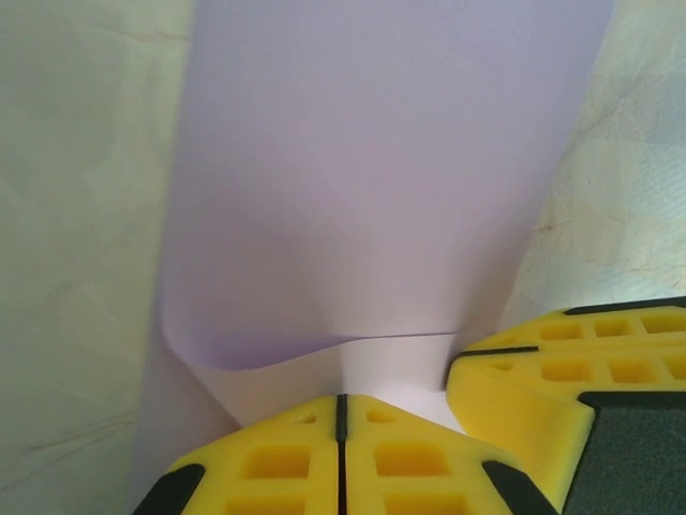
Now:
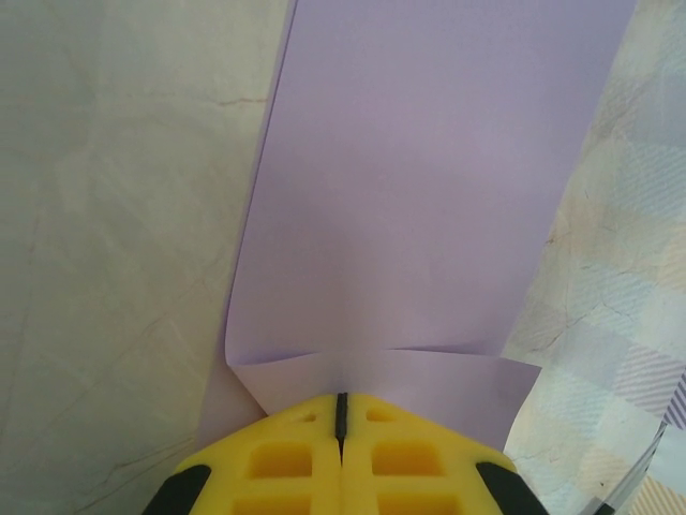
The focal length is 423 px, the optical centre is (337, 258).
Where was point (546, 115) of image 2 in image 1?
[535, 85]
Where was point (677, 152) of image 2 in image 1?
out of view
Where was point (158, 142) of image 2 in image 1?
[56, 77]
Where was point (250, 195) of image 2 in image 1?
[177, 148]
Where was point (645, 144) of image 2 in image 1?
[655, 128]
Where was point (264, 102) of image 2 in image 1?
[188, 42]
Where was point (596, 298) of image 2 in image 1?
[605, 295]
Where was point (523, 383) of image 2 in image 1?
hidden
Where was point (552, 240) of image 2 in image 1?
[550, 227]
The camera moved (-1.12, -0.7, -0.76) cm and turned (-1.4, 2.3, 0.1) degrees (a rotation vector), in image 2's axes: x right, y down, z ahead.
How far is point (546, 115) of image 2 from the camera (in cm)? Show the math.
Match in image 1: (535, 85)
Lens distortion: small
Without the rotation = (535, 85) rotated by (1.4, -2.3, -0.1) degrees = (516, 76)
Shift in y = 76 - 115 = -39 px
Pixels from centre = 76 - 258 = -182 px
Depth = (focal length * move down - pixels from centre * move ahead) / shift = (423 * (-0.7) - (-182) * (-0.76)) / (-39) = (-296.1 - 138.32) / (-39) = -434.42 / (-39) = 11.1 cm
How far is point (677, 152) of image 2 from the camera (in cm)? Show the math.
Match in image 1: out of view, so can't triangulate
Depth ~ 19.7 cm
